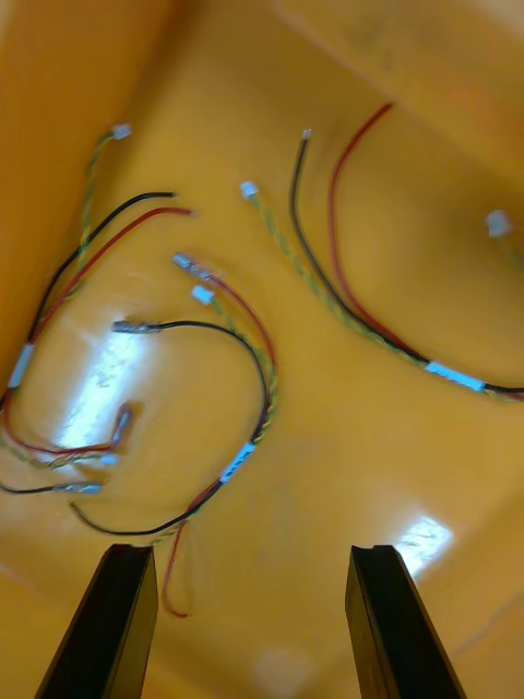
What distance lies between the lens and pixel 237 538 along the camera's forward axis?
21.5 centimetres

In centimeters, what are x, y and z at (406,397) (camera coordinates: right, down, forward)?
(6.6, 2.0, 18.3)

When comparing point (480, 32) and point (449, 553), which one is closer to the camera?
point (480, 32)

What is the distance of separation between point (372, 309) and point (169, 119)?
0.109 metres

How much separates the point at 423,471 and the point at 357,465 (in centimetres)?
2.9

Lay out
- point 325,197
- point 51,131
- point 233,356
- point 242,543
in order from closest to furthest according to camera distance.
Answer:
point 51,131, point 325,197, point 233,356, point 242,543

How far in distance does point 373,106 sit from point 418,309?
0.255ft

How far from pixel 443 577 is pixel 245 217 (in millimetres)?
191

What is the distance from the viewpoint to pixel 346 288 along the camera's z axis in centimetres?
17.4

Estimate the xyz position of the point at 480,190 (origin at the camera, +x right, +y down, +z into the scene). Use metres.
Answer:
(0.084, -0.059, 0.158)

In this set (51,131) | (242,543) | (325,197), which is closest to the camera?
(51,131)

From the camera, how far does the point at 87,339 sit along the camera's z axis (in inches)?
7.68

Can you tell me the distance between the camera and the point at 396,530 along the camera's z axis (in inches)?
7.95

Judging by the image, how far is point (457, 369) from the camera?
17.7 cm

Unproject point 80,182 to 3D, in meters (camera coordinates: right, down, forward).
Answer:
(-0.068, -0.066, 0.170)

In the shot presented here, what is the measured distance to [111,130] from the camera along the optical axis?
0.166 metres

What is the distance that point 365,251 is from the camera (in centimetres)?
16.9

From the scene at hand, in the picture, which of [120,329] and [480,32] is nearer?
[480,32]

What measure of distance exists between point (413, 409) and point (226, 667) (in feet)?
0.605

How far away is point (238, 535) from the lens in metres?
0.214

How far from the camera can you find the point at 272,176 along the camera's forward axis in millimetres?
166

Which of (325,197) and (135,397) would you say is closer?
(325,197)

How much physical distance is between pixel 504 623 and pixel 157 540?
0.174 m
